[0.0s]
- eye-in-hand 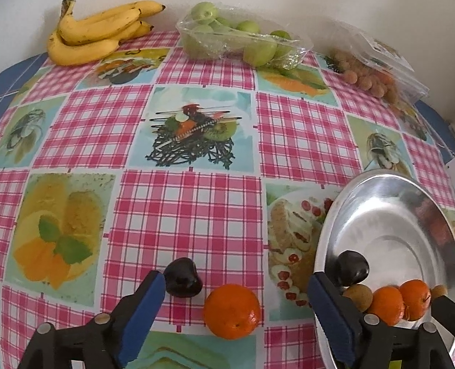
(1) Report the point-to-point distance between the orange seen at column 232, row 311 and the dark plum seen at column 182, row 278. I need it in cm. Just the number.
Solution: 3.7
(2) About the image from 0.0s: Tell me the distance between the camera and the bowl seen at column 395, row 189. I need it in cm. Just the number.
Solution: 18.7
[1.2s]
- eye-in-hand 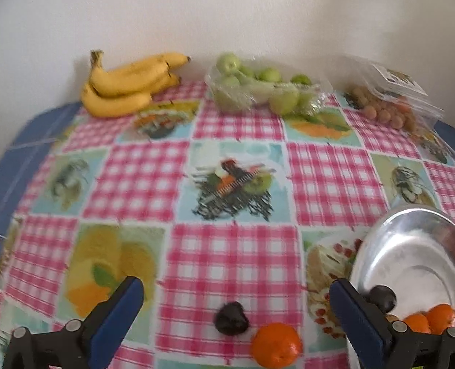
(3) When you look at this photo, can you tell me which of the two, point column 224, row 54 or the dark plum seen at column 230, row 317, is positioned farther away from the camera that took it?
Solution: point column 224, row 54
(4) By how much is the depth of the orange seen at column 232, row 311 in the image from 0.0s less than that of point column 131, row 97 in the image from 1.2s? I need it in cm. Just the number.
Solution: 22.9
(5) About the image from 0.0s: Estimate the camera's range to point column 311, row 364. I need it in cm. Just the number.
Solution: 11.9
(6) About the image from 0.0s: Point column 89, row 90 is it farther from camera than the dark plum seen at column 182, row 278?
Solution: Yes
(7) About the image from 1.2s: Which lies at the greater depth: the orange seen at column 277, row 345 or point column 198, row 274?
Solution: point column 198, row 274
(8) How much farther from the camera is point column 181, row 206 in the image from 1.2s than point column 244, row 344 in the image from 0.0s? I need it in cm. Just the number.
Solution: 10.2
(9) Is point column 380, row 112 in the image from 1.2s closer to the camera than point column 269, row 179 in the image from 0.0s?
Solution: No
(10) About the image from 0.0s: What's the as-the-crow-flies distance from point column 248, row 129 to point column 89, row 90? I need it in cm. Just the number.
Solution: 21.5
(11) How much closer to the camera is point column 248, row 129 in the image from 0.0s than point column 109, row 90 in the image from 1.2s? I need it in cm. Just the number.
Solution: 11.0
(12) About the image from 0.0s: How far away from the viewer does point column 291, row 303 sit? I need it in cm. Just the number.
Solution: 14.5
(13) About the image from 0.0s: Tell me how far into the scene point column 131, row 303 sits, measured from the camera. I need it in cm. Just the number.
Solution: 7.2
